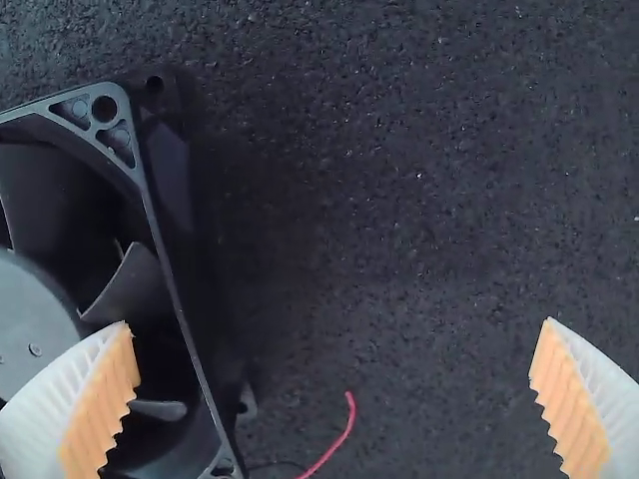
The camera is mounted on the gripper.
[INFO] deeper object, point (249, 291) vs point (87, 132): point (249, 291)
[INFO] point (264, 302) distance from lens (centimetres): 13
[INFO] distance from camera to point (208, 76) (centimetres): 11
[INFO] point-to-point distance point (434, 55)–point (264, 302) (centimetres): 7
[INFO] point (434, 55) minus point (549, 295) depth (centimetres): -2
